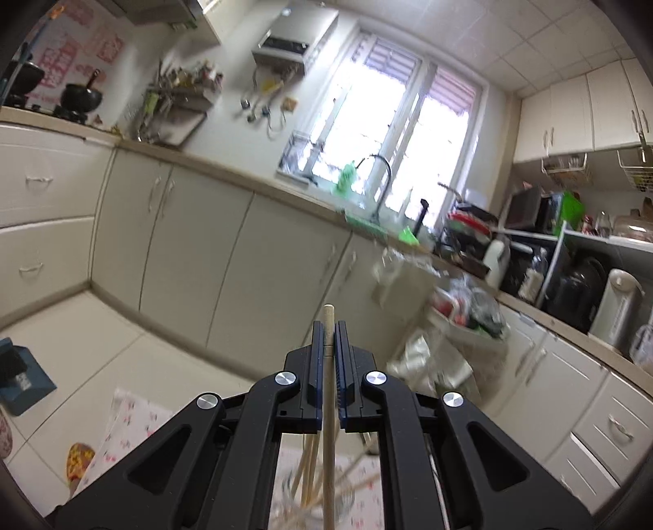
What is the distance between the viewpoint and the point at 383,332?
944 mm

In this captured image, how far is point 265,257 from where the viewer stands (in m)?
0.892

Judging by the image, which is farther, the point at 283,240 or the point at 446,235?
the point at 446,235

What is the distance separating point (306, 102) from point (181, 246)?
3.585 ft

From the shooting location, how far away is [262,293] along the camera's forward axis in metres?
0.918

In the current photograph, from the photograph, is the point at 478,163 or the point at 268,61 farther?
the point at 478,163

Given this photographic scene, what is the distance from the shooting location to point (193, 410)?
0.060 m

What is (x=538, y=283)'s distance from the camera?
2.669 feet

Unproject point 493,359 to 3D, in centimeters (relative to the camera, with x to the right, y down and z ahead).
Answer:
(67.0, 37.2, 78.4)

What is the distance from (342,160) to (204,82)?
102.5 cm

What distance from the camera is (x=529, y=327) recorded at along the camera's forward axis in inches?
28.07

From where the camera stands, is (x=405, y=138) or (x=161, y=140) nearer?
(x=161, y=140)

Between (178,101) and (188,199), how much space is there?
865 mm

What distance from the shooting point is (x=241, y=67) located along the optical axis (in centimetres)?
118.1

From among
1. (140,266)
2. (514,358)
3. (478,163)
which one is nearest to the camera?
(514,358)

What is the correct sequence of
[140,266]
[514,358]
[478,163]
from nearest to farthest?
[514,358]
[140,266]
[478,163]

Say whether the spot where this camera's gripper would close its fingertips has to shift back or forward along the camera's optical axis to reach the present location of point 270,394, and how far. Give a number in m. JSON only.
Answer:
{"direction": "back", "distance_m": 0.059}

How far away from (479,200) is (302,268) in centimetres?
109.5

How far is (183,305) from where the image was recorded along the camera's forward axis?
3.027 feet

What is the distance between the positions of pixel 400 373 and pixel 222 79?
184.1 centimetres

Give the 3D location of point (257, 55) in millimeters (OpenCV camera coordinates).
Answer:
(-398, -1251, 1066)

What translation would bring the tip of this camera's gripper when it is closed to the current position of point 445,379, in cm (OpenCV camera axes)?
(40.0, 34.5, 57.6)

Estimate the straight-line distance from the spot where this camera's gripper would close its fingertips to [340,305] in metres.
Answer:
0.806

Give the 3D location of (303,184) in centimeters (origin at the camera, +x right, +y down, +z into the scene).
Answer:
(-11.8, -46.3, 137.8)

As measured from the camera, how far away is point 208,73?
1.078 metres

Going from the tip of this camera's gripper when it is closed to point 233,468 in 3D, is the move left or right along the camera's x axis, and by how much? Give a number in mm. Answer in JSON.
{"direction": "left", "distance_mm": 21}

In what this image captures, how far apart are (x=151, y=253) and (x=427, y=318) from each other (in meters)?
1.106
